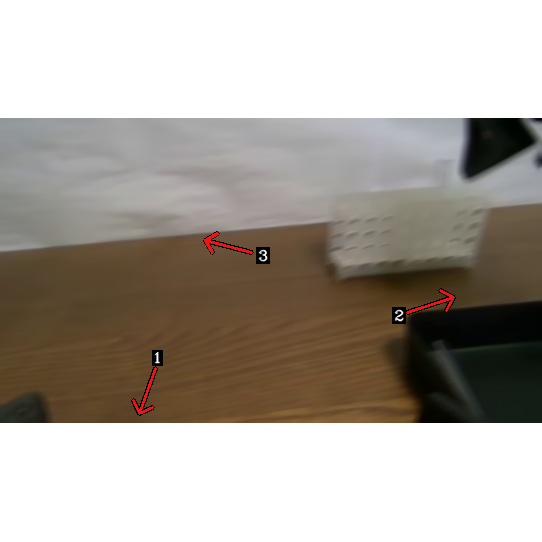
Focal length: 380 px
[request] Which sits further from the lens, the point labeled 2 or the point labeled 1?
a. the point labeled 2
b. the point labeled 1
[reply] a. the point labeled 2
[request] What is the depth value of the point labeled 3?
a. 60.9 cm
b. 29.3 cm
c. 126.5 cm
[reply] a. 60.9 cm
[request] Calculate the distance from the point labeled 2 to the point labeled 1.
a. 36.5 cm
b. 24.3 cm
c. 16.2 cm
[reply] a. 36.5 cm
